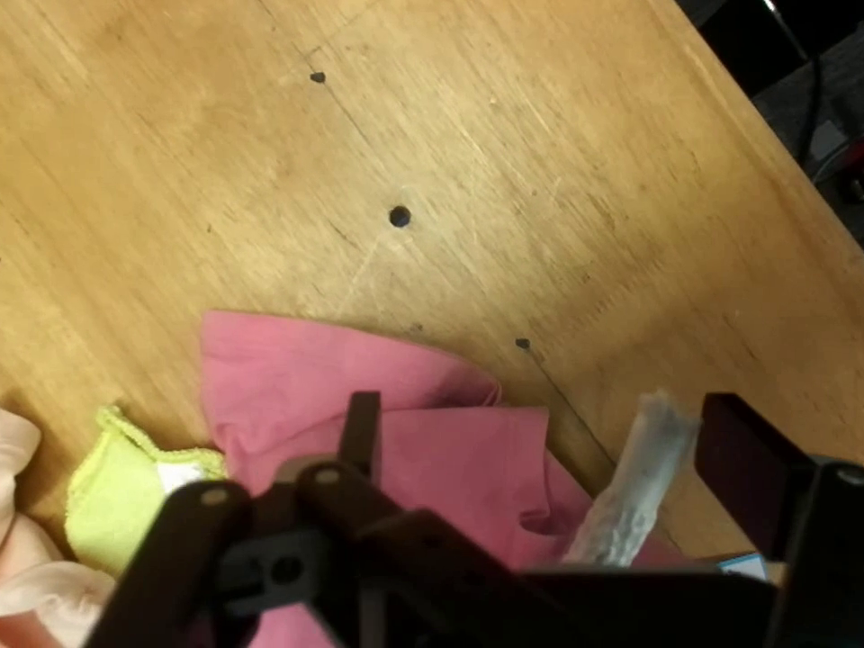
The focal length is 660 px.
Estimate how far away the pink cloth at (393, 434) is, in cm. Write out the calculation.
Actual span ≈ 17.0 cm
Edge pixels: (202, 379), (582, 490)
Span in the image = √((582 - 202)² + (490 - 379)²) = 396 px
Depth = focal length × actual span / span in the image = 660 × 17.0 / 396 = 28.3 cm
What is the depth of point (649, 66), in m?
0.287
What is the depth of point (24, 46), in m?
0.291
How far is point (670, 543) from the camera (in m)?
0.294
